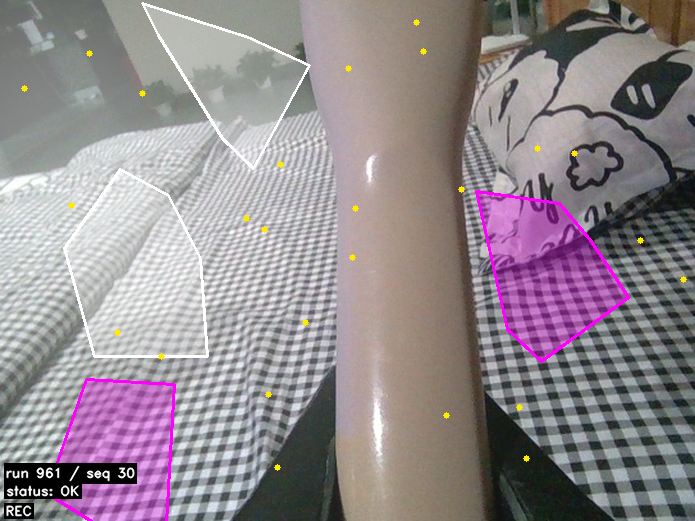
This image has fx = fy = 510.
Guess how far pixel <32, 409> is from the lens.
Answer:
29.3 inches
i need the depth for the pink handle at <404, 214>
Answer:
3.4 inches
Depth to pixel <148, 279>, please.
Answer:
40.4 inches
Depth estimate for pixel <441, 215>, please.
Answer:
3.4 inches
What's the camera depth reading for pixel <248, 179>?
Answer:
57.3 inches
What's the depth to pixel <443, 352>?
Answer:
3.0 inches
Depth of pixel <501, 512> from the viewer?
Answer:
3.1 inches
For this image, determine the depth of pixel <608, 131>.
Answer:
25.8 inches
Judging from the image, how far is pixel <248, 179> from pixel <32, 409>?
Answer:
33.9 inches
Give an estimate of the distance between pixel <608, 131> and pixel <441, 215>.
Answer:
26.5 inches
